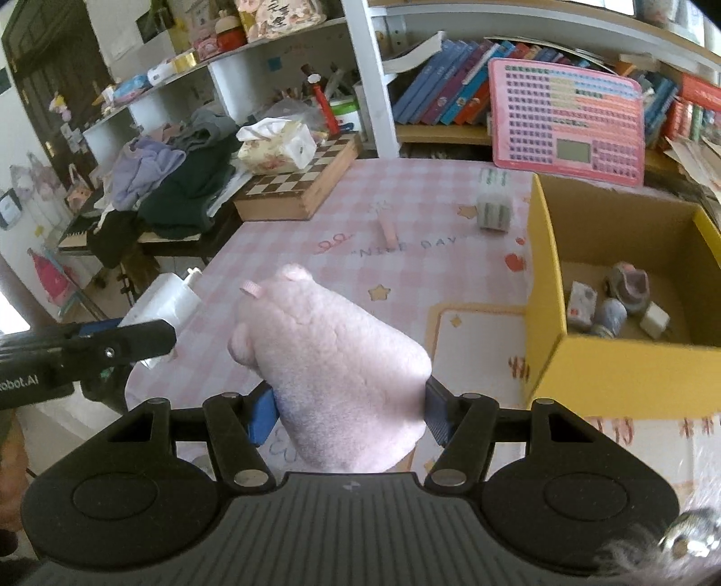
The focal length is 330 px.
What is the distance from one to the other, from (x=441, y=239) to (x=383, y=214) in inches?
3.56

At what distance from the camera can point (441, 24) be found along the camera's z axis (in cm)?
57.8

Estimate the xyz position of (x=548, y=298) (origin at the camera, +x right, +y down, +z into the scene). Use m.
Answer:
(0.152, -0.001, 0.223)

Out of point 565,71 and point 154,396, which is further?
point 565,71

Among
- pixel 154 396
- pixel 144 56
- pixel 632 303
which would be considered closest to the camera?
pixel 632 303

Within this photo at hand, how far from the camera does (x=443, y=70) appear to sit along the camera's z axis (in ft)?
1.777

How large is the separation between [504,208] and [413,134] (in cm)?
34.5

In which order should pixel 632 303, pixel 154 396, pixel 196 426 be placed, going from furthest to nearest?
pixel 154 396 → pixel 632 303 → pixel 196 426

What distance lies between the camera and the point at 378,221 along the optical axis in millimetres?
496

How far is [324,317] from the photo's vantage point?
122mm

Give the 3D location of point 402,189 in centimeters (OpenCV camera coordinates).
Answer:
(9.2, -18.7, 54.9)

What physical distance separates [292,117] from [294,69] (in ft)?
1.105

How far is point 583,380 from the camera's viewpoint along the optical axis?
19.9 cm

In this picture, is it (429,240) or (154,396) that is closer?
(154,396)

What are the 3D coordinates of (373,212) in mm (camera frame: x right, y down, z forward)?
(39, -138, 517)

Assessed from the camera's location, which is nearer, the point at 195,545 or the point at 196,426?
the point at 195,545

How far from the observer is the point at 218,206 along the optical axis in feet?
1.932

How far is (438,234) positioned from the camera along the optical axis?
0.449 metres

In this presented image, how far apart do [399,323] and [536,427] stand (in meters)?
0.289

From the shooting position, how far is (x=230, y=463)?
59mm

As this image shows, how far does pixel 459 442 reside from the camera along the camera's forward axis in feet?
0.225

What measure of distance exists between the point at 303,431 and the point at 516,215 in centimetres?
45.8

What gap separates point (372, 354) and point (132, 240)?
72.9 cm
